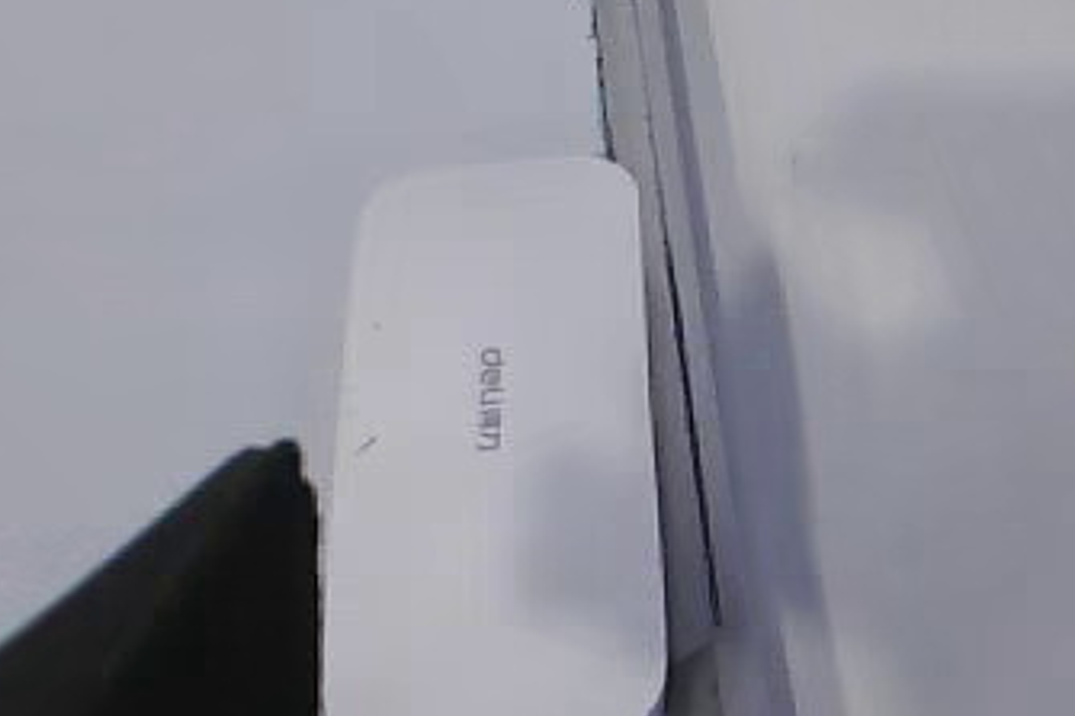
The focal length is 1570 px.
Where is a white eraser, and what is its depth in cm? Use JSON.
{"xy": [495, 460], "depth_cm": 29.7}
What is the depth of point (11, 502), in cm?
33.0
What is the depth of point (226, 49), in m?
0.406
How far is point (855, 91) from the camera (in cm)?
39.5
